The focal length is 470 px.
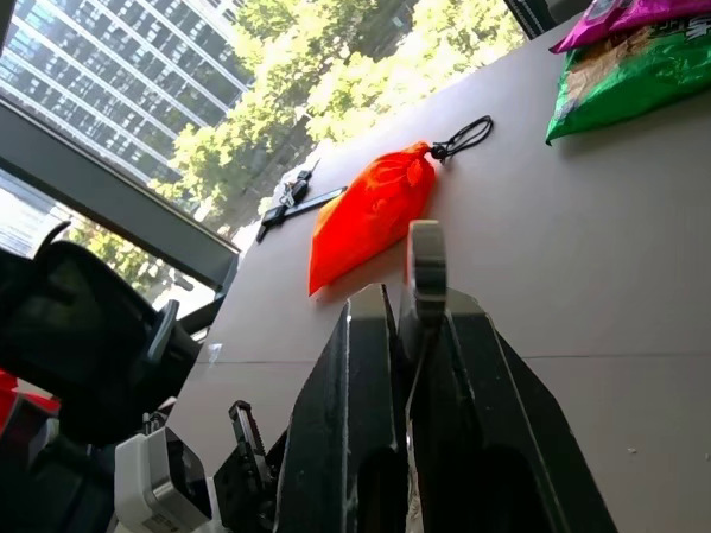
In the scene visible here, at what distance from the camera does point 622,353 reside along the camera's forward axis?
0.928 ft

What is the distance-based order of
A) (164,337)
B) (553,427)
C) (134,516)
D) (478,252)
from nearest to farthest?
(553,427) → (134,516) → (478,252) → (164,337)

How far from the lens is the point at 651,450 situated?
9.57 inches

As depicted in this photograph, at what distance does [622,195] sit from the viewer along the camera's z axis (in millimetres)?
349

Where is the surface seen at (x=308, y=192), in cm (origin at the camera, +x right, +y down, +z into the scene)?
(-8.1, -12.6, 81.2)

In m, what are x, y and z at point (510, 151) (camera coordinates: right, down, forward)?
(0.157, -0.115, 0.472)

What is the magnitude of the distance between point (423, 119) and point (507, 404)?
2.080 ft

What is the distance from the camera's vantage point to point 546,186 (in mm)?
408

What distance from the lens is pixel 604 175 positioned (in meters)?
0.371

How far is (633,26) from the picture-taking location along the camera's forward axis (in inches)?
15.24

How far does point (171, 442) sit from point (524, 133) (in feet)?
1.363

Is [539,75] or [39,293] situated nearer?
[539,75]

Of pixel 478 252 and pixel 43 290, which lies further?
pixel 43 290

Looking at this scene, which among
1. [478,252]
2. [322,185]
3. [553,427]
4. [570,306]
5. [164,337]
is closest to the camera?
[553,427]

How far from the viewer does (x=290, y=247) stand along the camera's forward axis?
29.57 inches

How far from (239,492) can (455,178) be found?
0.382 metres

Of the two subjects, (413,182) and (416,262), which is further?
(413,182)

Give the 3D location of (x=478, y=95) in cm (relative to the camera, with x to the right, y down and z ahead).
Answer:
(15.3, -21.0, 57.8)

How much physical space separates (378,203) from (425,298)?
1.431 ft

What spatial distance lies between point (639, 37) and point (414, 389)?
430mm

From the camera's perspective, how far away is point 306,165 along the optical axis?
2.853 ft

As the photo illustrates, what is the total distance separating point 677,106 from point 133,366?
106.8 centimetres

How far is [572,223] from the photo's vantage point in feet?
1.206
